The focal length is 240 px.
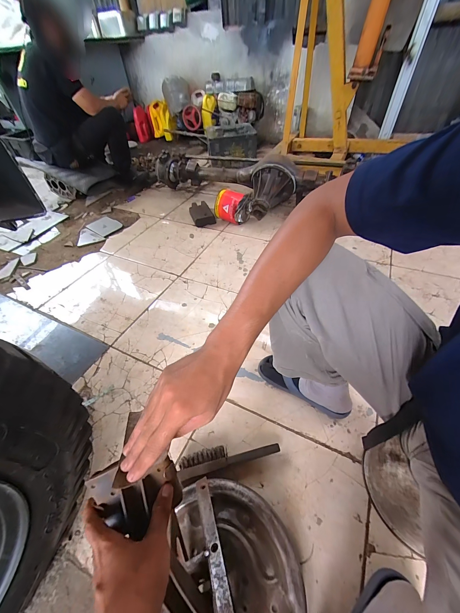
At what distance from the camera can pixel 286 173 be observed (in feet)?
4.303

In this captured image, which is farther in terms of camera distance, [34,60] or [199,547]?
[34,60]

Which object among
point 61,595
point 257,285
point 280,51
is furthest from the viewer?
point 280,51

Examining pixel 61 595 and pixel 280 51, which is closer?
pixel 61 595

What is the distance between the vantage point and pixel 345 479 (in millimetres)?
535

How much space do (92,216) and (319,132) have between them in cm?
219.5

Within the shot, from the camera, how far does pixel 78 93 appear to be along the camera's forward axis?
124.7 cm

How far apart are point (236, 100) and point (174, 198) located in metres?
1.090

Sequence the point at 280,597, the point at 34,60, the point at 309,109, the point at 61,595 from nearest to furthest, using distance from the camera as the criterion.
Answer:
the point at 280,597 < the point at 61,595 < the point at 34,60 < the point at 309,109

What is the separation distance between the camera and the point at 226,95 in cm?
195.6

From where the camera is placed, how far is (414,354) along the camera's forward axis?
1.197 feet

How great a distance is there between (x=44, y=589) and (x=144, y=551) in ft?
1.532

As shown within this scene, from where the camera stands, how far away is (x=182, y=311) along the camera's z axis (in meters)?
0.933

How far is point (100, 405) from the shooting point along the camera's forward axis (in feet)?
2.292

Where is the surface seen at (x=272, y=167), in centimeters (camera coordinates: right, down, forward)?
(22.4, -73.7, 128.7)

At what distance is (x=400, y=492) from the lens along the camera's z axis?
0.438 metres

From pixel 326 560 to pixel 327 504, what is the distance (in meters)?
0.085

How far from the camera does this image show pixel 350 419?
621 millimetres

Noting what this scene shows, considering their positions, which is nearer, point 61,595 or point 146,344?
point 61,595

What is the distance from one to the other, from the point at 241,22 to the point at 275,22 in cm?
23.2

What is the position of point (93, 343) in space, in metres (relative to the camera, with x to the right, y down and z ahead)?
(-0.470, 0.129, 0.840)

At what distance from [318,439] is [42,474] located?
55.2 cm

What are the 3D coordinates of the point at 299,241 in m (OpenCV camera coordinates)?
(0.085, -0.079, 0.297)
